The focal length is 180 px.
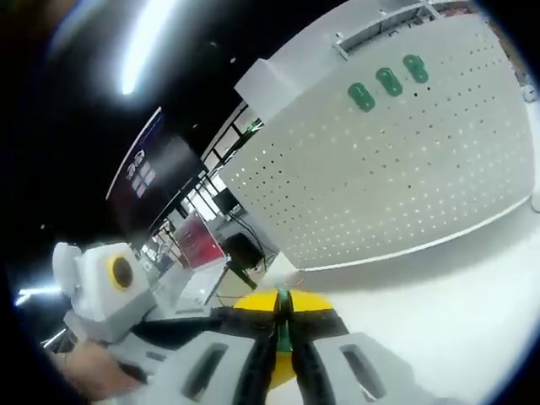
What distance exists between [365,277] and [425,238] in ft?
0.514

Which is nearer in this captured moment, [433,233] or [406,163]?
[406,163]

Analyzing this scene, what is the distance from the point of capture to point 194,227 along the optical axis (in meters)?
0.704

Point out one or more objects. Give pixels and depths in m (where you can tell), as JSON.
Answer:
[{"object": "green hooks", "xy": [388, 82], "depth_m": 0.169}, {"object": "thin green hook assembly", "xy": [284, 333]}, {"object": "pegboard", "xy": [396, 169], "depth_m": 0.236}]

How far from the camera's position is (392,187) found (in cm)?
25.6

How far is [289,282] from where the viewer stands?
508 millimetres

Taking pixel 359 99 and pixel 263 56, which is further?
pixel 263 56

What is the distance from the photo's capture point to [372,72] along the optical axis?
0.563 feet

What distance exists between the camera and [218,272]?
0.641m

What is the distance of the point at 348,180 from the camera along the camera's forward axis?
0.952ft

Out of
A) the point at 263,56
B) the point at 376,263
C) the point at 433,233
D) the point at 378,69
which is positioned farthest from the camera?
the point at 263,56

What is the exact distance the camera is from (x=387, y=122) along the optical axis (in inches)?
8.07

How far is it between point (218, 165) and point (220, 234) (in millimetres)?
2454

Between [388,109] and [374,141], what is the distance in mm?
57

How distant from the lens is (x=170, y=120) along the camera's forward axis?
1.671 ft

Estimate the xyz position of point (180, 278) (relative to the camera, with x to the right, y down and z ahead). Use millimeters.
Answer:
(-2334, 1645, 3428)

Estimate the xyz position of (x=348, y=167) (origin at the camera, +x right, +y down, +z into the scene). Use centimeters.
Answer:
(11.2, -6.6, 27.7)

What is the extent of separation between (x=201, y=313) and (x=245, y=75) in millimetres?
3194
